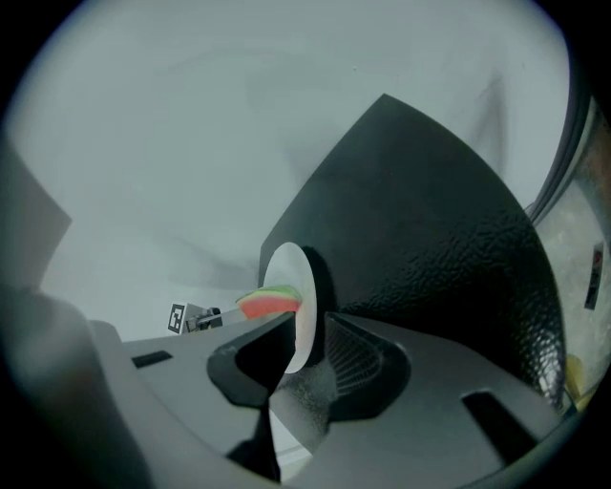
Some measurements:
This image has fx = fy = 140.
The spot at pixel (230, 307) has a depth from the camera of 22.1 in.
